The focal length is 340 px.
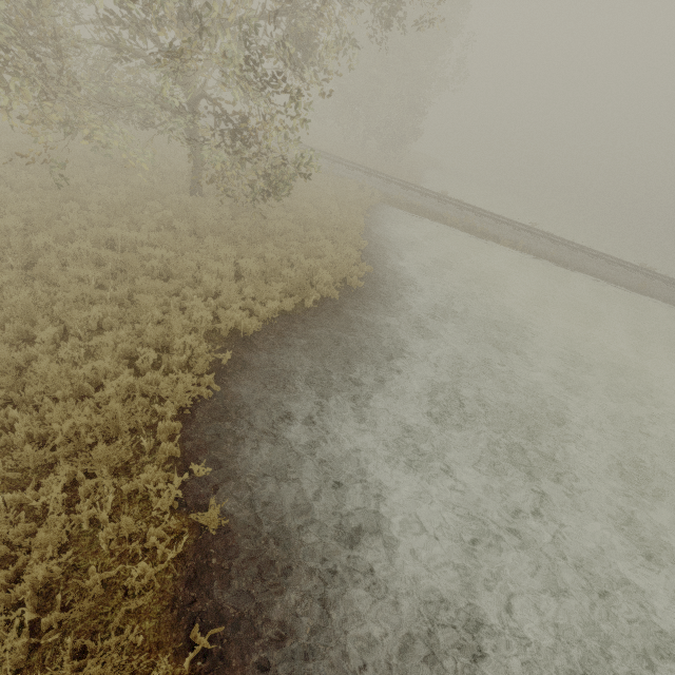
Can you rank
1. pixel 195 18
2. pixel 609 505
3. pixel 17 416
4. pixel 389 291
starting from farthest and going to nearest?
1. pixel 389 291
2. pixel 609 505
3. pixel 195 18
4. pixel 17 416

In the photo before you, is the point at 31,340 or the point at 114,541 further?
the point at 31,340

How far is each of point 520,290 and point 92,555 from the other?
19153mm

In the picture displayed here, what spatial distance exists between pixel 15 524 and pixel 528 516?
856 cm

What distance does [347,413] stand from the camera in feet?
25.0

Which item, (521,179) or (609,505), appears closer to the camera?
(609,505)

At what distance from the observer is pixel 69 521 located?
14.0 ft

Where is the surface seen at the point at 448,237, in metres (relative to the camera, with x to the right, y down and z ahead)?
(6.94, -6.22, 21.05)

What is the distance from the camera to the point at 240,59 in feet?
26.8

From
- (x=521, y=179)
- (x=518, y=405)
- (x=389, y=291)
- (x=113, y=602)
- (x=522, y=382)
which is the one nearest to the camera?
(x=113, y=602)

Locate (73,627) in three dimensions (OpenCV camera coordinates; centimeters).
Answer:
(-303, 332, 387)

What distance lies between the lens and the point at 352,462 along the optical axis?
670 centimetres

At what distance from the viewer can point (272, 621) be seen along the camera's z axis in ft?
14.6

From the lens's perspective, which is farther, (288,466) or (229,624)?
(288,466)

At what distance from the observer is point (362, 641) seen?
180 inches

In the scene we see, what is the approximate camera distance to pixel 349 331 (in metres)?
10.0

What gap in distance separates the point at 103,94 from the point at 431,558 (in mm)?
17411

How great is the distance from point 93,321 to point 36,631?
206 inches

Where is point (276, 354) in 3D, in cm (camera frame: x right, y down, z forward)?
(-150, 43, 835)

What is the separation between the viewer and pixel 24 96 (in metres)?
8.03

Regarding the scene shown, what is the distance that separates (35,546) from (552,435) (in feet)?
35.7

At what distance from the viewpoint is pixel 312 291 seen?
10516 mm
